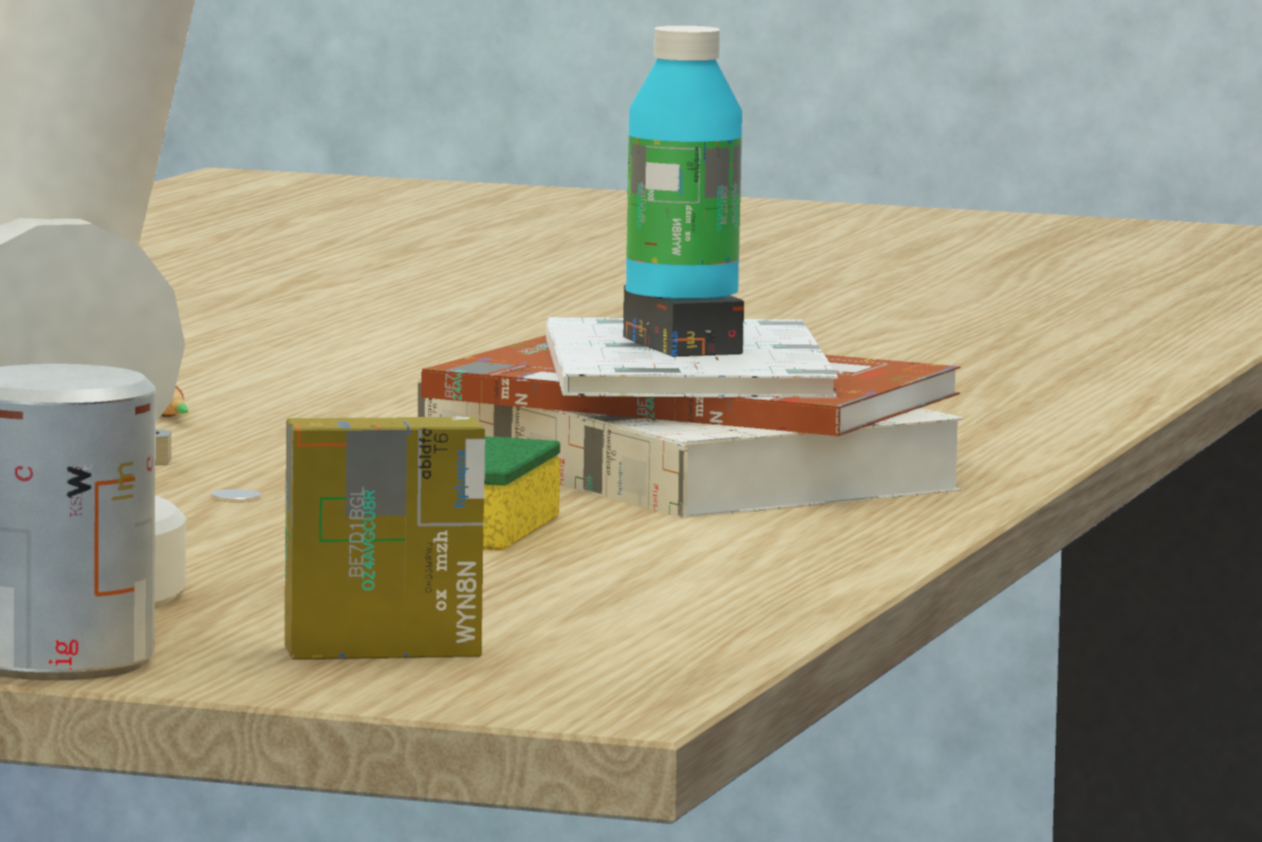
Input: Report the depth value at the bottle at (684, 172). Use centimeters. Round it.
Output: 255cm
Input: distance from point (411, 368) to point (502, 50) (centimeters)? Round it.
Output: 201cm
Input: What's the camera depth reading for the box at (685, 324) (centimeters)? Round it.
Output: 255cm
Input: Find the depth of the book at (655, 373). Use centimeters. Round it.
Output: 250cm
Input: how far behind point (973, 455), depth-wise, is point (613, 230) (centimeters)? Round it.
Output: 82cm
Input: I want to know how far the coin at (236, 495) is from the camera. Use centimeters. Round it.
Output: 249cm
